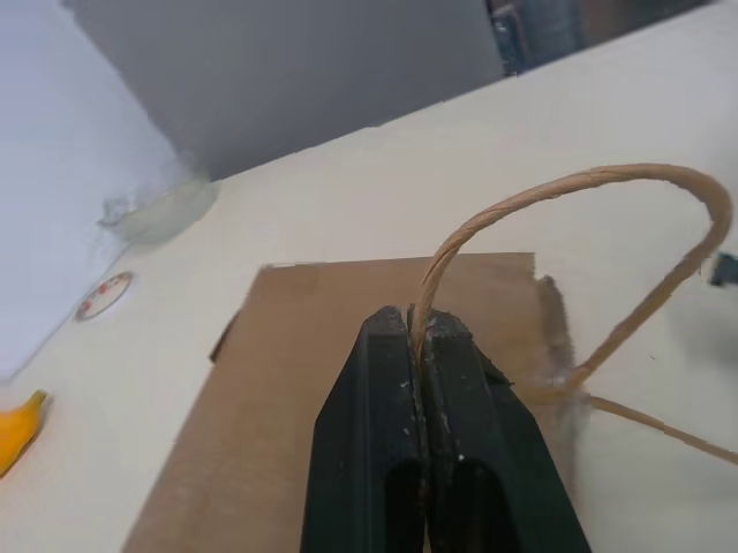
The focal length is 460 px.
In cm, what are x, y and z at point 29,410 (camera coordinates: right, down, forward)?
(-31.9, 12.5, 42.5)

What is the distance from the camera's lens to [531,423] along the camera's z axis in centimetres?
6.4

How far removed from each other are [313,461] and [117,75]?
86.4 centimetres

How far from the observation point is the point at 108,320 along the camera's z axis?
555 millimetres

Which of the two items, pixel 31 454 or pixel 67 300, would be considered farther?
pixel 67 300

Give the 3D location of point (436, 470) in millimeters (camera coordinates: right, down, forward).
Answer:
(9, 26, 61)

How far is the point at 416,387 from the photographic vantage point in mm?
69

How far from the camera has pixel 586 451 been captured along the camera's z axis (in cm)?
18.7

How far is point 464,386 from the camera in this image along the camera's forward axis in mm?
67

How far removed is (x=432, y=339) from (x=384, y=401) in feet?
0.056

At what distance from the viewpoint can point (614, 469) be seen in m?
0.179

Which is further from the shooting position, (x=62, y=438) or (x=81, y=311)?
(x=81, y=311)

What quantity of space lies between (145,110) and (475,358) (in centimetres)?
85.2

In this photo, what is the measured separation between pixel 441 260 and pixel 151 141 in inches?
32.21

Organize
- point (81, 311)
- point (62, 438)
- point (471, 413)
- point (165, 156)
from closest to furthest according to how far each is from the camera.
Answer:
point (471, 413) → point (62, 438) → point (81, 311) → point (165, 156)

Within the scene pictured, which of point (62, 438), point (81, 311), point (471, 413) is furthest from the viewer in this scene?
point (81, 311)

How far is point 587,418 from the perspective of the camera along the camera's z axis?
0.192 metres

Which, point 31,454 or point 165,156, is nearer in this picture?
point 31,454

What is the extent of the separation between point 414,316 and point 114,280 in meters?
0.665

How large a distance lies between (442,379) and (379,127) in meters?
0.588

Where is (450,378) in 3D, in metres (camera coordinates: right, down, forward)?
(0.012, 0.015, 0.069)

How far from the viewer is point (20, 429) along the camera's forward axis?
40.9cm

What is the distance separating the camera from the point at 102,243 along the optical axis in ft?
2.213
